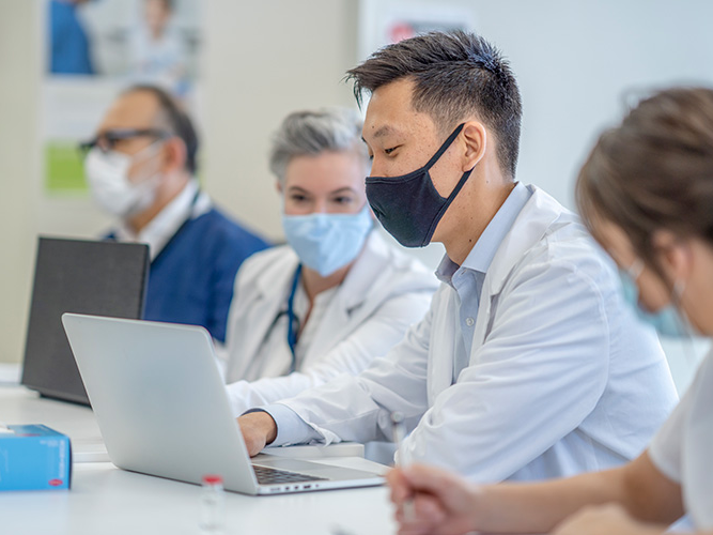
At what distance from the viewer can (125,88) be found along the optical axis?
10.9 feet

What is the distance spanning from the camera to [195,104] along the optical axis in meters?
3.24

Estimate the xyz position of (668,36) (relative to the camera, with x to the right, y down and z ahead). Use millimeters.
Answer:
(1033, -762, 3081)

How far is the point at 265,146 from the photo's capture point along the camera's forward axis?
320 centimetres

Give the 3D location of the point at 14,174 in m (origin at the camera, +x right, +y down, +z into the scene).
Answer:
(-1.31, -0.35, 3.56)

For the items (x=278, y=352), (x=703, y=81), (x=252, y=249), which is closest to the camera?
(x=703, y=81)

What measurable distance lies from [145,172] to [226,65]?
0.47m

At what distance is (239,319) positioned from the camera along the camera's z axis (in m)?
2.68

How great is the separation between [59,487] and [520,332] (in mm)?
725

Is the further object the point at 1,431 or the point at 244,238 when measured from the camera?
the point at 244,238

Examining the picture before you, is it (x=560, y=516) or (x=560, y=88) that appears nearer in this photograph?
(x=560, y=516)

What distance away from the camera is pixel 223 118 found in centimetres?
323

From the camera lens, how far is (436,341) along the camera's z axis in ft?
5.84

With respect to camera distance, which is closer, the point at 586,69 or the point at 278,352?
the point at 278,352

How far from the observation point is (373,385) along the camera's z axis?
6.10 feet

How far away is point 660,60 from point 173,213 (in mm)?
1709

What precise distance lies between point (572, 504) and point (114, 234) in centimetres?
258

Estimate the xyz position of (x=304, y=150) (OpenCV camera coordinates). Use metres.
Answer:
(-0.14, -0.30, 2.41)

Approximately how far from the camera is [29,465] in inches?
52.5

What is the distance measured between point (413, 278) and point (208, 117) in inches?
49.0

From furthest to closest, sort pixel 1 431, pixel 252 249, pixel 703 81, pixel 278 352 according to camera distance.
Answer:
pixel 252 249 > pixel 278 352 > pixel 1 431 > pixel 703 81

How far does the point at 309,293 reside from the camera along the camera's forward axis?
2559 mm

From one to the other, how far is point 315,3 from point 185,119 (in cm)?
60
